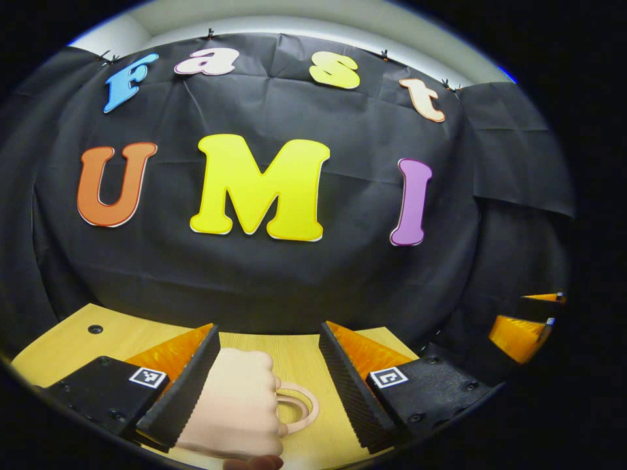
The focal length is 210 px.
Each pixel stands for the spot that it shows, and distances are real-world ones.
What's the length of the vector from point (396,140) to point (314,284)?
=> 22.7 inches
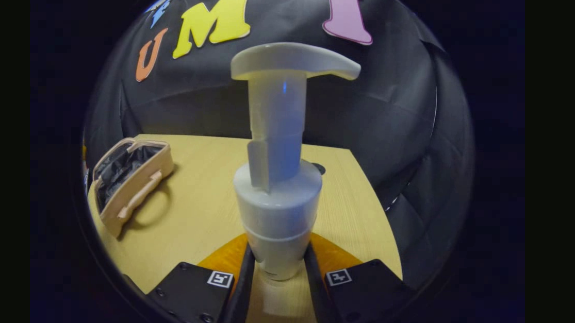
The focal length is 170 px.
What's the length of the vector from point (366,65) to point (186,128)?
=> 29.6 inches
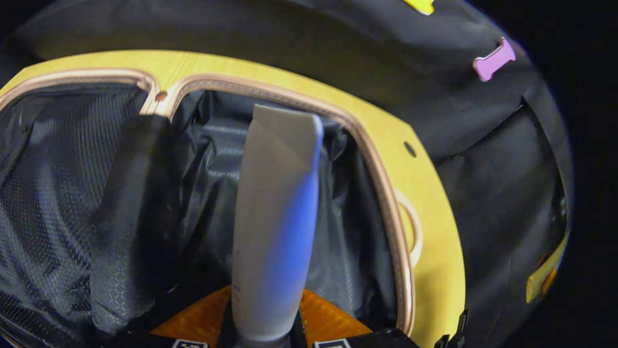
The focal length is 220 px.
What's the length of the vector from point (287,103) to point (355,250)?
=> 7.8 inches
